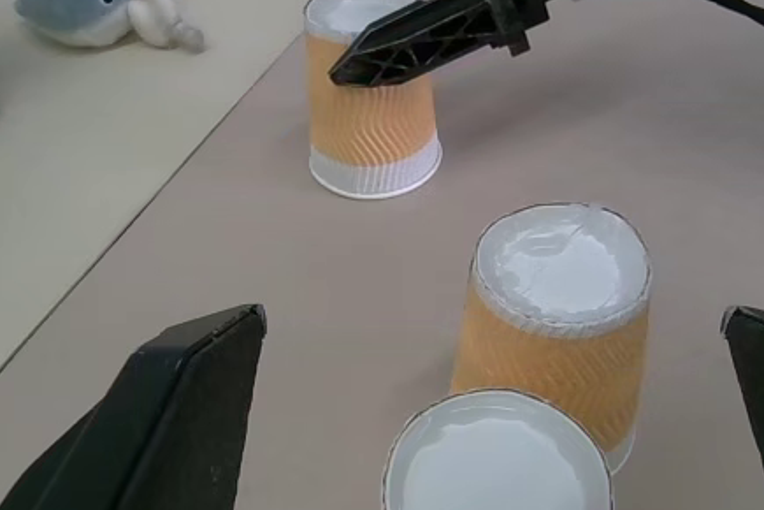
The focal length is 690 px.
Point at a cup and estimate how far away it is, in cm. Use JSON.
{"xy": [374, 141], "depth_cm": 34.0}
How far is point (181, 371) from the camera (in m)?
0.073
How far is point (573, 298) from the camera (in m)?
0.194
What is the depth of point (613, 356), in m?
0.198
